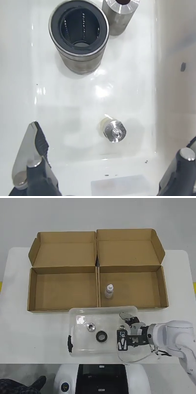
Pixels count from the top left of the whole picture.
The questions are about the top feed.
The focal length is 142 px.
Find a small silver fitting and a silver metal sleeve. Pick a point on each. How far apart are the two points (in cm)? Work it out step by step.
Small silver fitting: pixel (113, 130), depth ≈ 15.9 cm
Silver metal sleeve: pixel (119, 6), depth ≈ 14.3 cm
Offset across the image ≈ 13.1 cm
Depth offset = 15.9 - 14.3 = 1.6 cm
Straight-line distance = √(offset across the image² + depth offset²) = √(13.1² + 1.6²) = 13.2 cm
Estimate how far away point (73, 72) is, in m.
0.186
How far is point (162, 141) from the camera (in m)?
0.208
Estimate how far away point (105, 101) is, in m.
0.199
